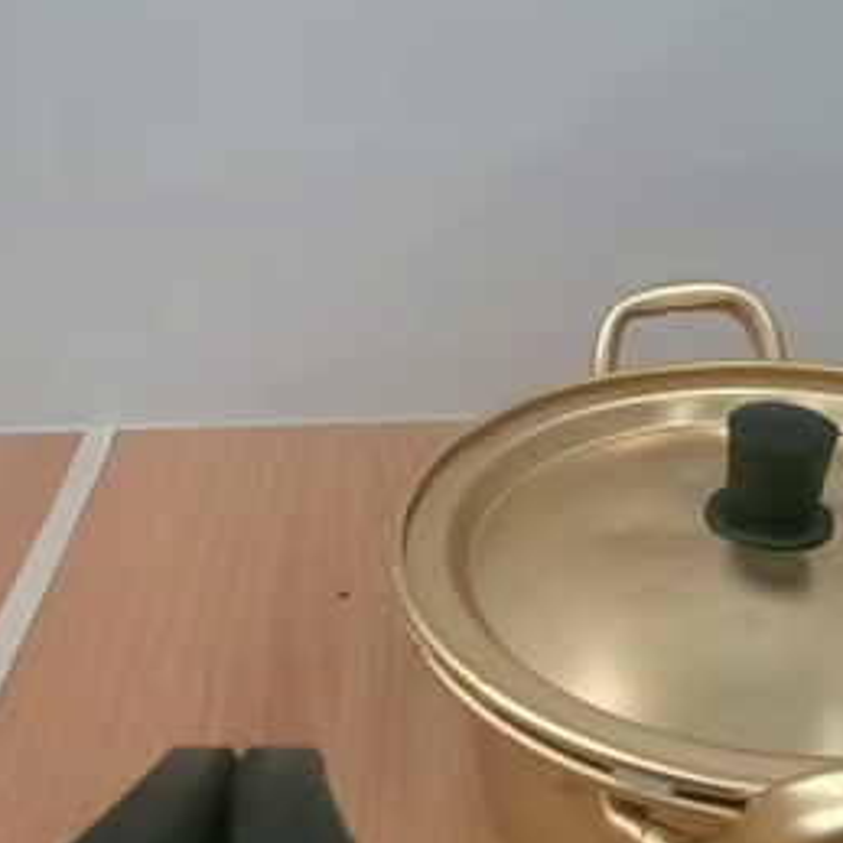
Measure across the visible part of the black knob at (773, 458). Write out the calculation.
Actual size ≈ 3.2 cm
Endpoints: (765, 551), (779, 402)
Size in the image = √((779 − 765)² + (551 − 402)²) = 150 px
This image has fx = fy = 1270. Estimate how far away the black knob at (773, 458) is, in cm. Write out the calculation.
Distance = focal length × actual size ÷ size in the image = 1270 × 3.2 ÷ 150 = 27.1 cm
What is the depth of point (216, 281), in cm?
47.5
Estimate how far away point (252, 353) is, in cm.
49.0
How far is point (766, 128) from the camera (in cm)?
43.5
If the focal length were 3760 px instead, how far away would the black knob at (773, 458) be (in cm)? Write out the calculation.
Distance = focal length × actual size ÷ size in the image = 3760 × 3.2 ÷ 150 = 80.2 cm
